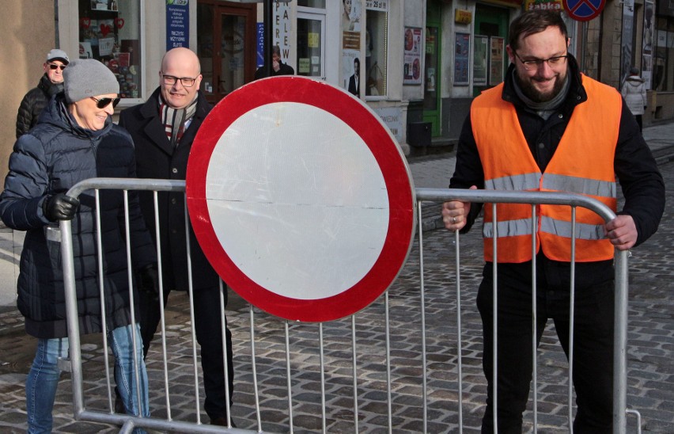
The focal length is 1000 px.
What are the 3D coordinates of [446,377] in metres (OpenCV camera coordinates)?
(0.65, 0.94, 5.90)

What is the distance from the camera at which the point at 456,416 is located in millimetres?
5207

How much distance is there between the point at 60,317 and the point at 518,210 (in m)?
1.98

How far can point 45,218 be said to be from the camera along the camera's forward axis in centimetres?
407

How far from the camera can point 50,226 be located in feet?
13.6

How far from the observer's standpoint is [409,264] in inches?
392

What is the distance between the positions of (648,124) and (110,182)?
1192 inches

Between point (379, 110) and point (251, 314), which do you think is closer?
point (251, 314)

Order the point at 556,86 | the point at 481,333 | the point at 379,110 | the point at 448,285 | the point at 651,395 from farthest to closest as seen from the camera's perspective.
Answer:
the point at 379,110, the point at 448,285, the point at 481,333, the point at 651,395, the point at 556,86

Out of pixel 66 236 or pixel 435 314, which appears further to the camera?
pixel 435 314

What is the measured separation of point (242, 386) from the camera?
18.9 ft

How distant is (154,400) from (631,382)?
2703 mm

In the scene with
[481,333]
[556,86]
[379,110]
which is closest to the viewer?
[556,86]

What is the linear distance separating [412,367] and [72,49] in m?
8.38

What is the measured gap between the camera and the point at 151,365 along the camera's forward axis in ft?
20.3

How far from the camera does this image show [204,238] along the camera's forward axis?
3.84m

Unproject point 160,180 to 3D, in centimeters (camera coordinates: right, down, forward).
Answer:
(-69, -14, 395)

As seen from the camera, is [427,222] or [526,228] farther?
[427,222]

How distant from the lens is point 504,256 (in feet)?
12.0

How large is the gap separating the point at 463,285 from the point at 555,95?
506 centimetres

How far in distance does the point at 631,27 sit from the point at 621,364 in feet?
104

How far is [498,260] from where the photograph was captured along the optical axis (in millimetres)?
3689

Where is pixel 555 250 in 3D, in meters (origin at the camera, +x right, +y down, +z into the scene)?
(0.78, 0.12, 3.57)
